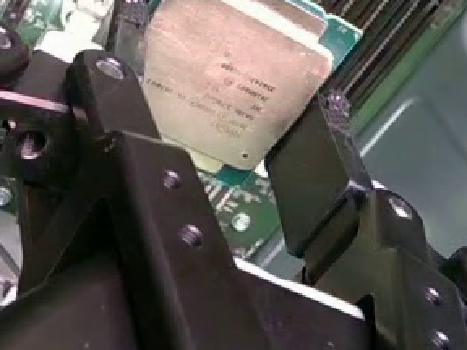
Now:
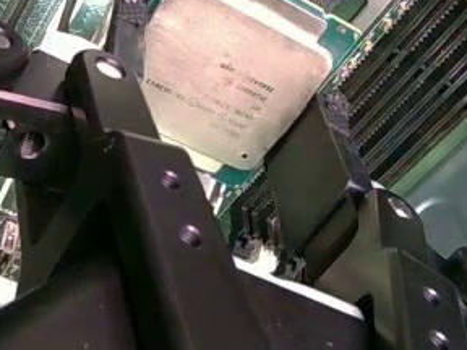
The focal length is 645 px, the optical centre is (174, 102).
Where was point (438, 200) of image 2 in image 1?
[416, 99]
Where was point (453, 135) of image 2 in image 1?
[424, 40]
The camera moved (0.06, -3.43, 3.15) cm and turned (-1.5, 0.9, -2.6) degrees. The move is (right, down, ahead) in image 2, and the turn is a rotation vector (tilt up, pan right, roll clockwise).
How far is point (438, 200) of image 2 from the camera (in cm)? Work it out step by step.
Match in image 1: (416, 99)
Lens distortion: small
Corrected for the turn = (416, 99) rotated by (1.5, -0.9, 2.6) degrees = (405, 93)
Shift in y = 93 - 200 = -107 px
Pixels from centre = 93 - 102 = -9 px
Depth = (focal length × move down - pixels from centre × move ahead) / shift = (645 × (-3.43) - (-9) × 3.15) / (-107) = (-2212.35 - (-28.35)) / (-107) = -2184 / (-107) = 20.4 cm
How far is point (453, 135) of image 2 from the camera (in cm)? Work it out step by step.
Match in image 1: (424, 40)
Lens distortion: small
Corrected for the turn = (424, 40) rotated by (1.5, -0.9, 2.6) degrees = (416, 34)
Shift in y = 34 - 135 = -101 px
Pixels from centre = 34 - 102 = -68 px
Depth = (focal length × move down - pixels from centre × move ahead) / shift = (645 × (-3.43) - (-68) × 3.15) / (-101) = (-2212.35 - (-214.2)) / (-101) = -1998.15 / (-101) = 19.8 cm
